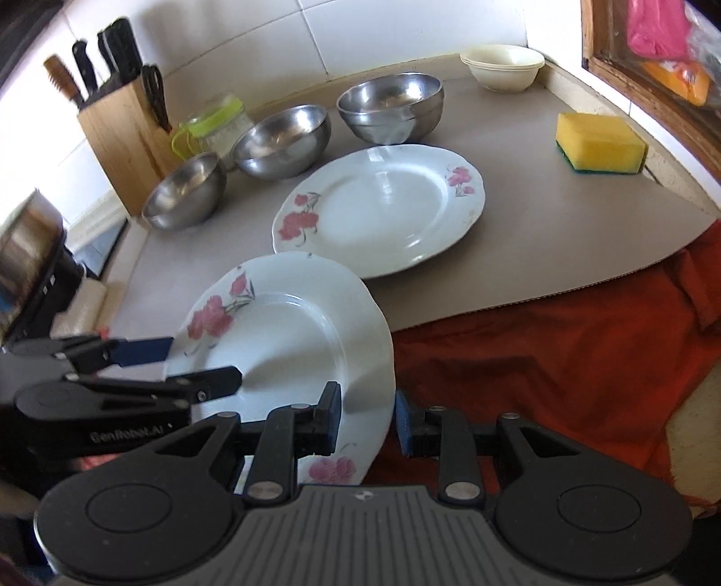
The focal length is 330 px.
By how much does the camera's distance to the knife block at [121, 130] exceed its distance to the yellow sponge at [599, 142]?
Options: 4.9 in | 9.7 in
4.9 in

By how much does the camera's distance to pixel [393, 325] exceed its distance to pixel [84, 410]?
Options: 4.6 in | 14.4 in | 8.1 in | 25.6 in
4.6 in

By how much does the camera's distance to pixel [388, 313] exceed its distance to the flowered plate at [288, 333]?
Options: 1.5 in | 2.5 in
1.5 in

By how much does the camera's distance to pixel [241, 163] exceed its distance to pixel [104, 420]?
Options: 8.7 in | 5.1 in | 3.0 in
8.7 in

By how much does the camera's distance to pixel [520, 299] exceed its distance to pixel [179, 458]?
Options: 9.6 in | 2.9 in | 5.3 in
5.3 in

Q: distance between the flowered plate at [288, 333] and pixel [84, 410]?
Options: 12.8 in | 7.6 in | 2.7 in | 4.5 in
4.5 in

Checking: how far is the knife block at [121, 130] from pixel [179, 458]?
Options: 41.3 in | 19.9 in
19.9 in

